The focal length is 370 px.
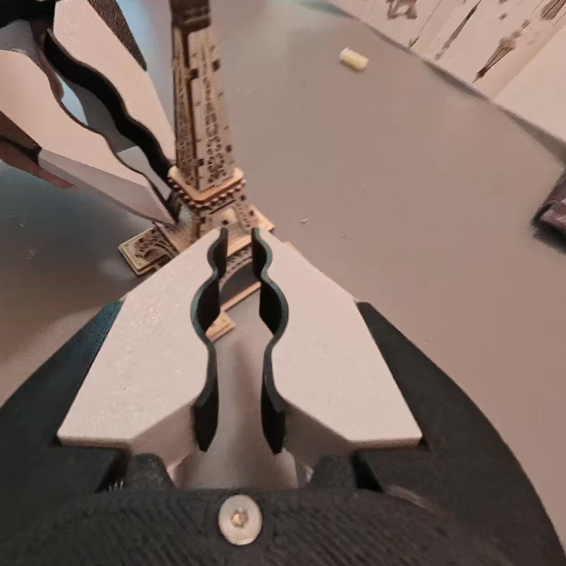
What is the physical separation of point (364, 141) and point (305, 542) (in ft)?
0.94

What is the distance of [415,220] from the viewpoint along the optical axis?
0.25 m

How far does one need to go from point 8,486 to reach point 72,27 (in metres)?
0.17

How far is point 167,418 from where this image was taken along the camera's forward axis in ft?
0.21

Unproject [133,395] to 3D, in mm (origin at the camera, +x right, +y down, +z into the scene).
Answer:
(-29, 21, 69)

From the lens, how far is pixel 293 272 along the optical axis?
0.350 feet

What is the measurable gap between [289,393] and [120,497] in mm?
34

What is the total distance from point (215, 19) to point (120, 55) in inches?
11.07

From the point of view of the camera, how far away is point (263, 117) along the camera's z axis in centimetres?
29.3

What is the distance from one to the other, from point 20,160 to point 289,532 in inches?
7.40

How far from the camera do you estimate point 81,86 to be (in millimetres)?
166

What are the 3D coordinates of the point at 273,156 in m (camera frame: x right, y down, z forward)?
(-0.010, -0.096, 0.270)

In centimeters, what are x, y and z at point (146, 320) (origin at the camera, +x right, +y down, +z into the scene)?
(-3.3, 0.9, 8.5)

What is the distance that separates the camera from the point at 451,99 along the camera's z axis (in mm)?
326

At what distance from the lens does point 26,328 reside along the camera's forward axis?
0.599 ft

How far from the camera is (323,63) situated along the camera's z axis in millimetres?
341

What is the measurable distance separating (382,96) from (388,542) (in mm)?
340

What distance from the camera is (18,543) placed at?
4.5 cm
